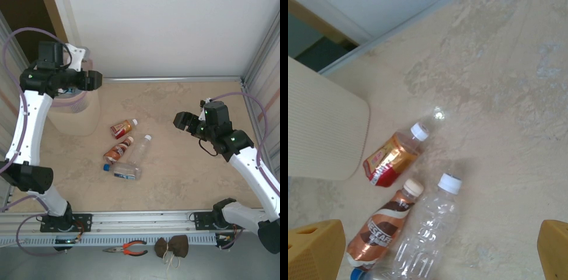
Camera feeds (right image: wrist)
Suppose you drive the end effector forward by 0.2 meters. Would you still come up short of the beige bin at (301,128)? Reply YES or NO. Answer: YES
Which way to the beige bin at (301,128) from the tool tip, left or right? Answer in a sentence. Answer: Relative to my fingers, the beige bin at (301,128) is on my left.
